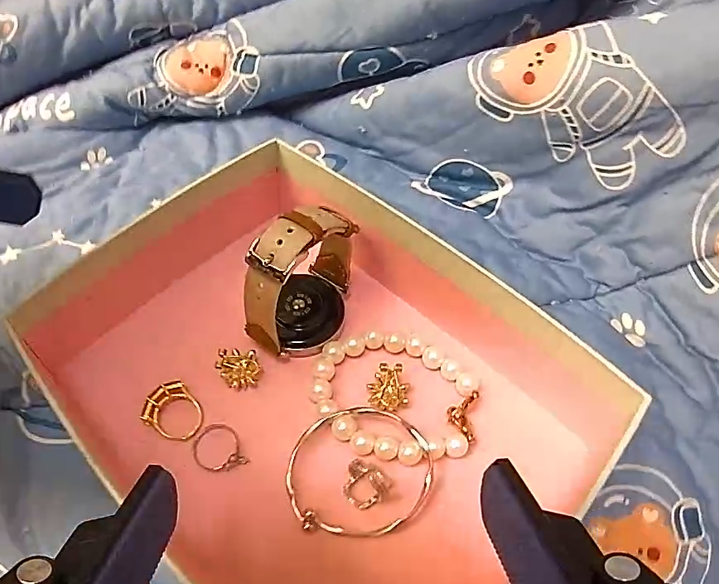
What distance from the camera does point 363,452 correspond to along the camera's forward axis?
0.19 m

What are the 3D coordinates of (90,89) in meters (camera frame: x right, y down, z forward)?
(-0.166, -0.132, 0.270)

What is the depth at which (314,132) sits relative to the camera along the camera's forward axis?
30.7 cm

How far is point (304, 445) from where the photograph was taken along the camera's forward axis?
191 millimetres

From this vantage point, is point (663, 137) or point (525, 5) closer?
point (663, 137)

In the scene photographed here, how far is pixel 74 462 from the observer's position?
174 mm

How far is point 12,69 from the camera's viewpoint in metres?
0.25

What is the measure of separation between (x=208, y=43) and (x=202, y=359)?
0.20 metres

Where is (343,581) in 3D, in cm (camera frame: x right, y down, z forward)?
(-0.5, 10.2, 16.0)

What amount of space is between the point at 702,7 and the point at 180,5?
301 millimetres

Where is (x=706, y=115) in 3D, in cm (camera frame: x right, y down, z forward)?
(16.4, -8.6, 18.8)

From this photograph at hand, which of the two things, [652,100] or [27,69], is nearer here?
[652,100]

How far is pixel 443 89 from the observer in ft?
0.85

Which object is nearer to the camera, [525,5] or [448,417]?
[448,417]

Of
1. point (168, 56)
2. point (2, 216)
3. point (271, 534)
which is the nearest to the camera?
point (2, 216)

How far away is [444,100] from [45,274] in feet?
0.75

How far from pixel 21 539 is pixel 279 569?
106 mm

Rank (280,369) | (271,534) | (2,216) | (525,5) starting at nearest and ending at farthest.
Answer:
(2,216)
(271,534)
(280,369)
(525,5)

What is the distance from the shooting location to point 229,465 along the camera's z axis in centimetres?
18.2

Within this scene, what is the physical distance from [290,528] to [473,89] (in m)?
0.23

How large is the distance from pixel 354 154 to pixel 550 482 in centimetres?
20.8

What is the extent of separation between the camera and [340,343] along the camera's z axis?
0.21 meters

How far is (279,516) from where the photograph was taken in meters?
0.17
